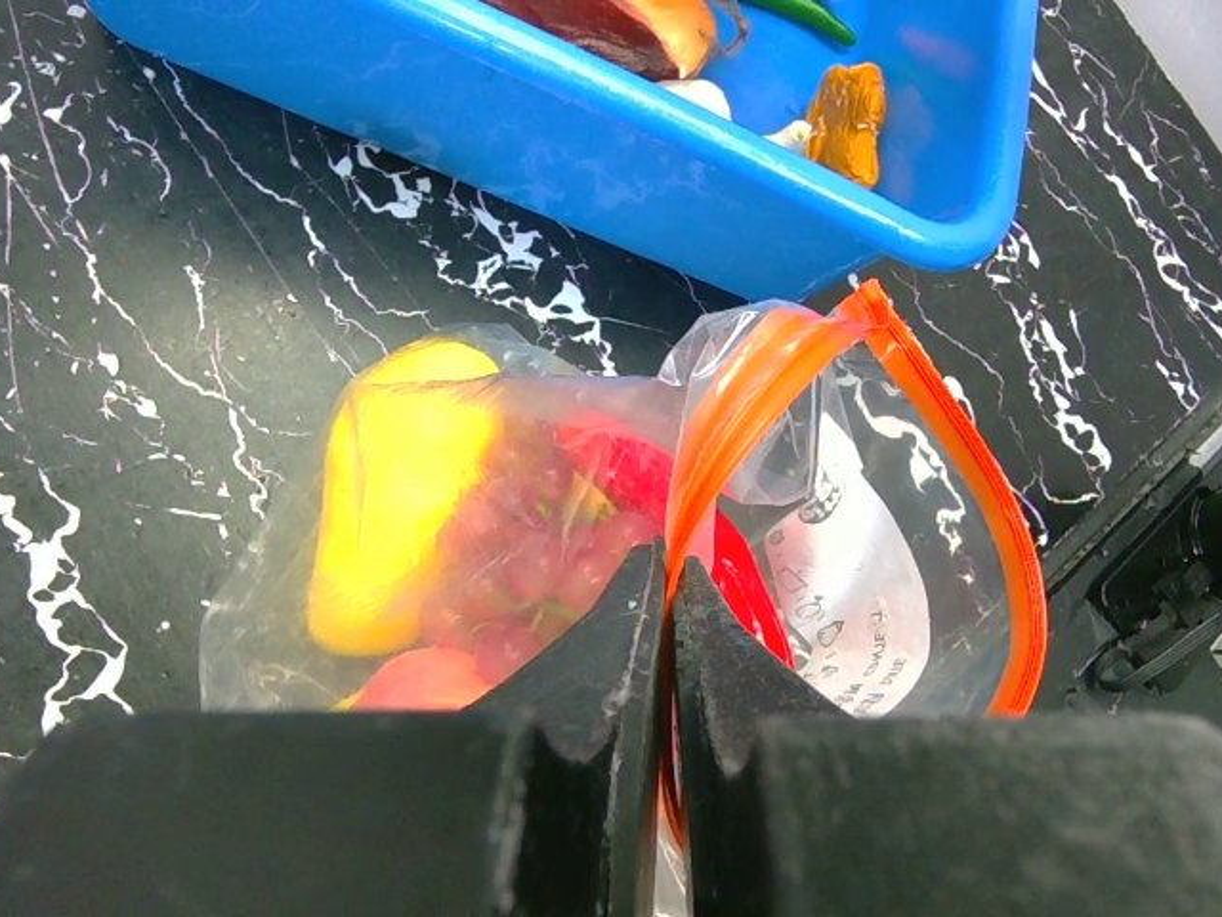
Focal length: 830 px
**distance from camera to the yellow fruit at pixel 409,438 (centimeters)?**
27.6 cm

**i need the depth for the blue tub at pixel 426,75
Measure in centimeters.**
28.5 cm

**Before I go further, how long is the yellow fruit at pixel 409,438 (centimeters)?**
11.5 cm

